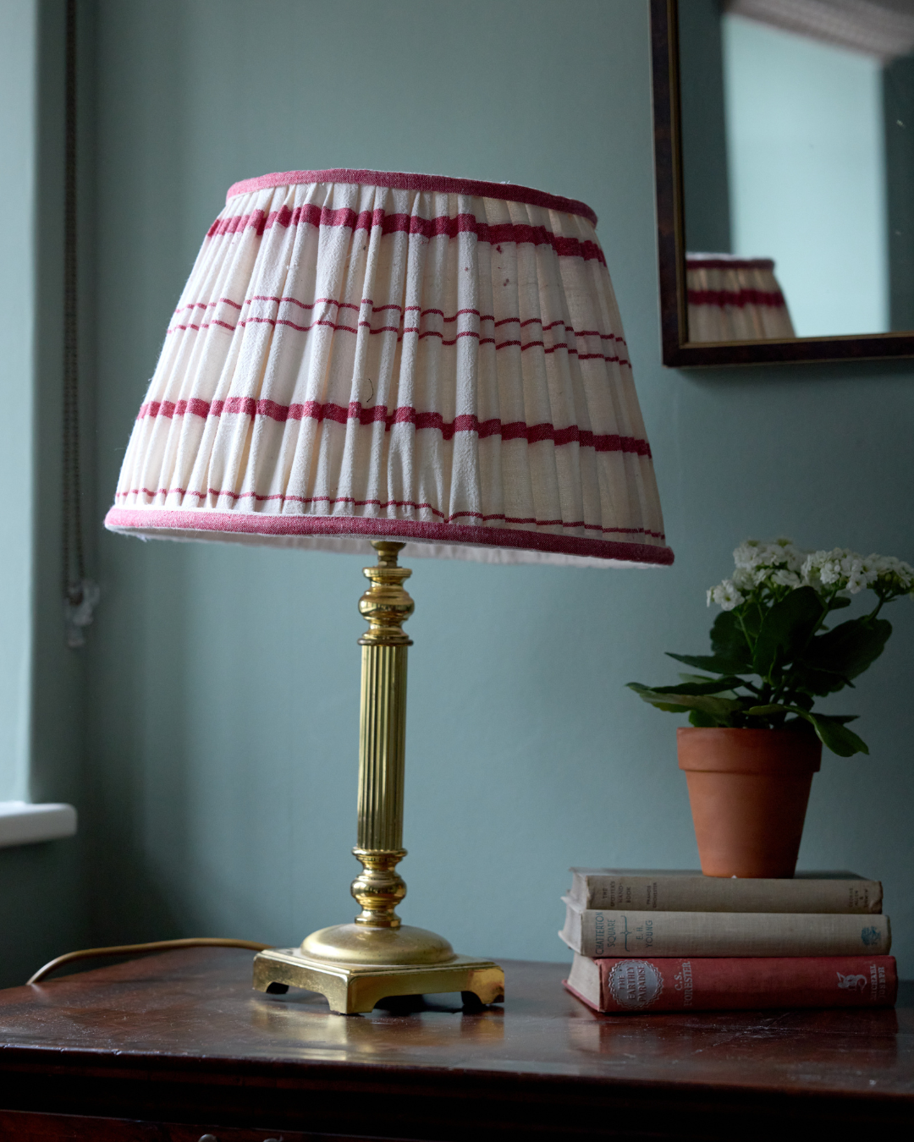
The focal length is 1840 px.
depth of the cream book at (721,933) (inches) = 45
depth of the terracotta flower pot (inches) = 47
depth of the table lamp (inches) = 42
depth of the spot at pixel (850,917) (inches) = 46
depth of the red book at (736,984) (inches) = 45
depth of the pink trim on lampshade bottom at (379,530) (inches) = 41
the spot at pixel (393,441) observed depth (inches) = 42
